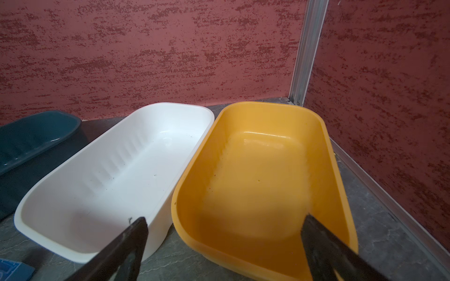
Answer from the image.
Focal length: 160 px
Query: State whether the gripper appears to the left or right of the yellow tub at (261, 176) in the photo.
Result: left
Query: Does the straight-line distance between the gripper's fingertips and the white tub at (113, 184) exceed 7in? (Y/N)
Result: Y
